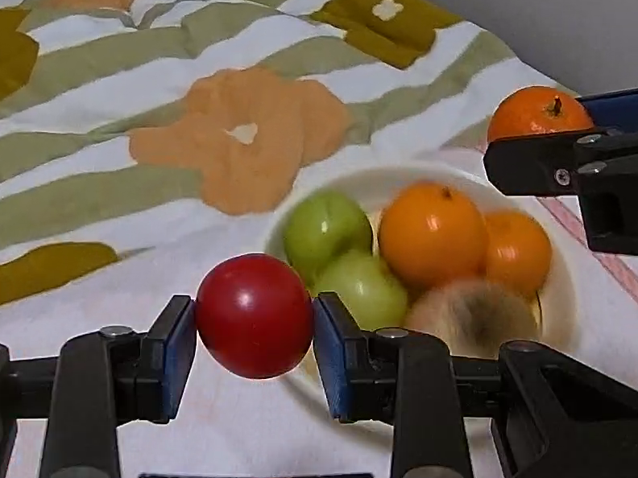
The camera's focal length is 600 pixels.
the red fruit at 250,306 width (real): 1.1 inches.
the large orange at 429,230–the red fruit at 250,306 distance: 7.3 inches.
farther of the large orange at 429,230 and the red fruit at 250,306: The large orange.
